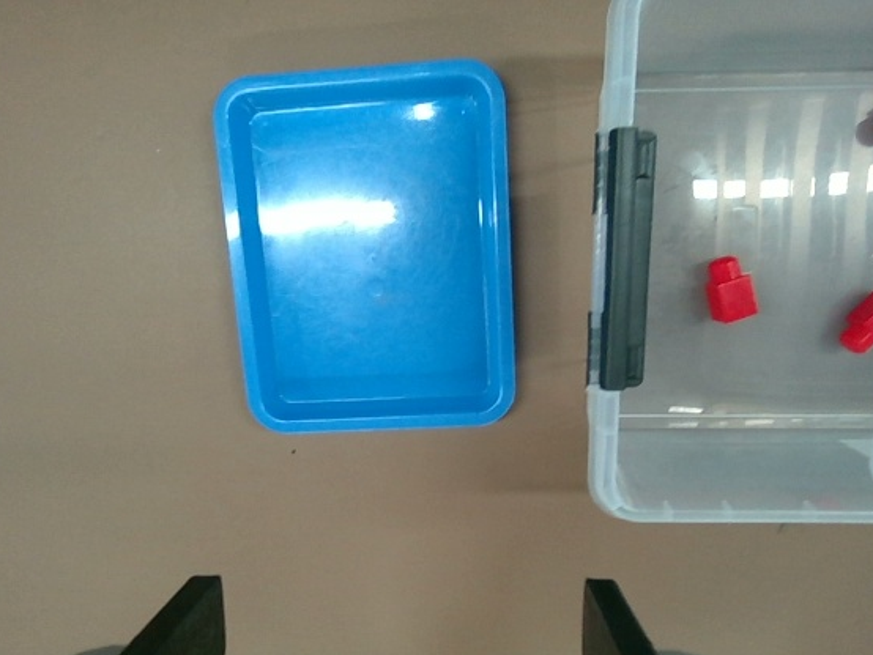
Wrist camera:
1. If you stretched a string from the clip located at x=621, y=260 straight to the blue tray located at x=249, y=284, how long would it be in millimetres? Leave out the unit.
353
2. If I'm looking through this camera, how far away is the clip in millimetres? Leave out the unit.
418
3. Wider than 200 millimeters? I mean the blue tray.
Yes.
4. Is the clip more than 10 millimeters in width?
Yes.
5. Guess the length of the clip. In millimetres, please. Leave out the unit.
177
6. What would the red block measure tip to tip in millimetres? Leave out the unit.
61
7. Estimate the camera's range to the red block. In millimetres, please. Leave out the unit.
549
